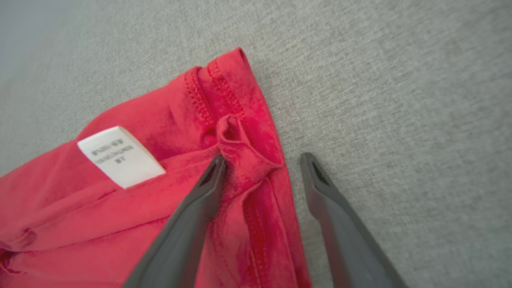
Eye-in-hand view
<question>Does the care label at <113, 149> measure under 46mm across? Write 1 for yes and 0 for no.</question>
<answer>1</answer>
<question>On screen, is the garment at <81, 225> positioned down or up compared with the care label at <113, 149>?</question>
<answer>Down</answer>
